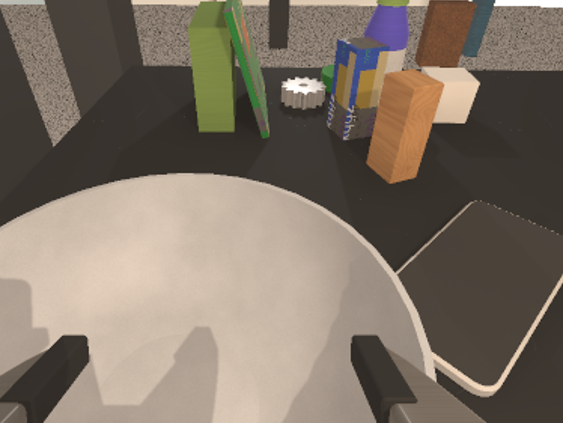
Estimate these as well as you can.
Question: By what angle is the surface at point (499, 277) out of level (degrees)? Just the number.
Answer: 0

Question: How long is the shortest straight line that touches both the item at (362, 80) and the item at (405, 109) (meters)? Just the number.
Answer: 0.045

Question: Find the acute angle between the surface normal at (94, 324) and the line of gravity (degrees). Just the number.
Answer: 36

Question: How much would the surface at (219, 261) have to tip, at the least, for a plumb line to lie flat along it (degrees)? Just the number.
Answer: 43

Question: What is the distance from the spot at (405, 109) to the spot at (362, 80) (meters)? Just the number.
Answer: 0.078

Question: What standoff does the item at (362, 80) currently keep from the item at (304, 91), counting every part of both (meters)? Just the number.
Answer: 0.046

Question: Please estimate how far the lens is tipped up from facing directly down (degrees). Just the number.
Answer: 51

